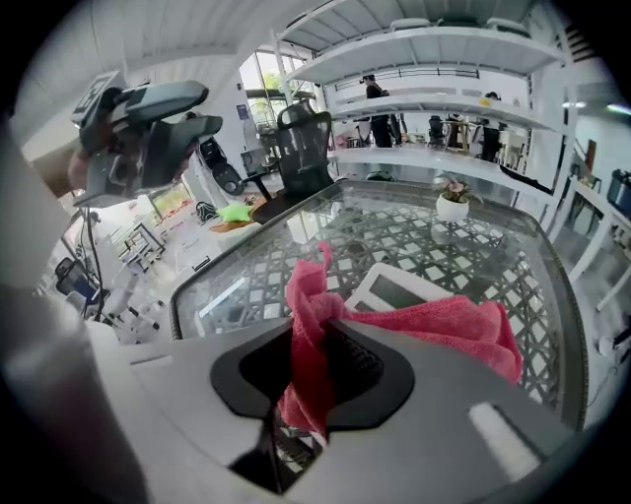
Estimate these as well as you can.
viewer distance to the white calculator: 11.9 centimetres
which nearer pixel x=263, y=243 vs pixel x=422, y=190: pixel x=263, y=243
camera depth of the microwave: not in frame
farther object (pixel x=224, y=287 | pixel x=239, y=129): pixel x=239, y=129
